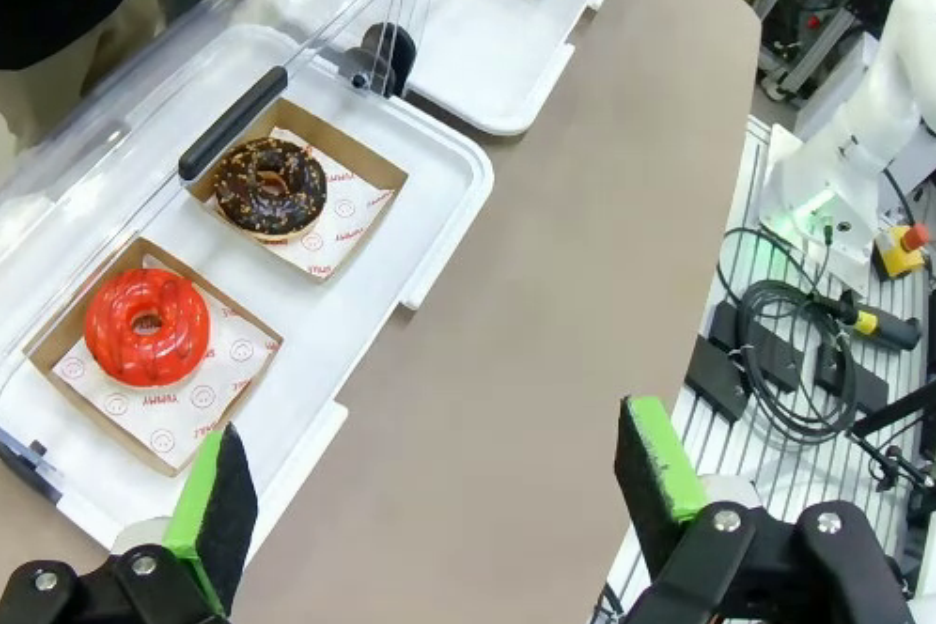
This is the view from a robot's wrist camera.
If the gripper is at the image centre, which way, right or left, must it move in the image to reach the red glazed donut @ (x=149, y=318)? left
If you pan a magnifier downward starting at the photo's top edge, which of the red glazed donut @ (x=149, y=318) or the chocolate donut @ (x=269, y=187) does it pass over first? the chocolate donut
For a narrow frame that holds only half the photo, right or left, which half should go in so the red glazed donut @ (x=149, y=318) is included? left
